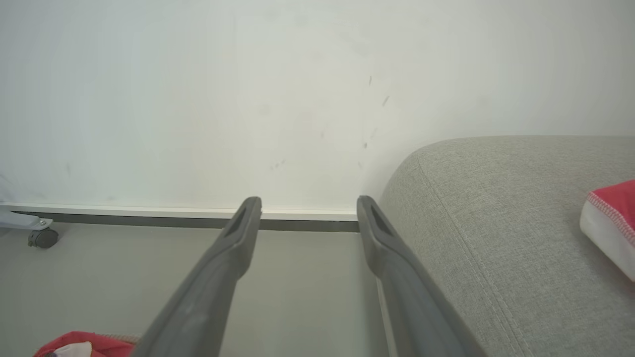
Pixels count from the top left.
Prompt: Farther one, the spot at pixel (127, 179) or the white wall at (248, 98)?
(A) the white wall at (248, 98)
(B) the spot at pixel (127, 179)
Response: (B) the spot at pixel (127, 179)

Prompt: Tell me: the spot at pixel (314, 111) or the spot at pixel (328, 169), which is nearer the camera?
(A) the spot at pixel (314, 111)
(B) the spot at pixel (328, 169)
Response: (A) the spot at pixel (314, 111)

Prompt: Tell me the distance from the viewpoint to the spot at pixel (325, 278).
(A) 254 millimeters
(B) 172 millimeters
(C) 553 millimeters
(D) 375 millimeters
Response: (C) 553 millimeters

